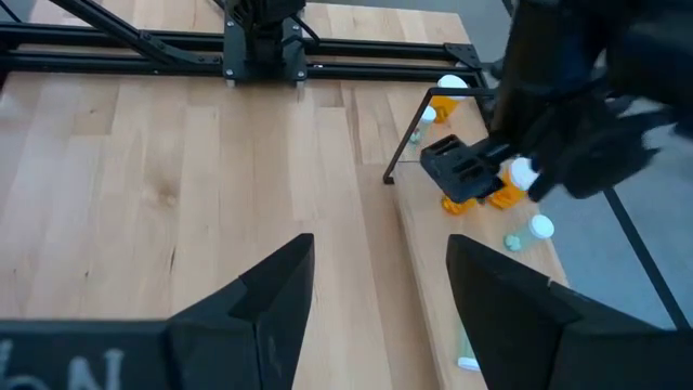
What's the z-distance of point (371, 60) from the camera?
Around 61.6 cm.
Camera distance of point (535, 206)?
Around 48.1 cm.
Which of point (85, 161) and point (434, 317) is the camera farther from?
Point (85, 161).
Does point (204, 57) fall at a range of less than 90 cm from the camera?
Yes.
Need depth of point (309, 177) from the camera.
Around 49.3 cm.
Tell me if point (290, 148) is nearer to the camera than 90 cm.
Yes.
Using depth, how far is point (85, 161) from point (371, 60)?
Around 46.0 cm.
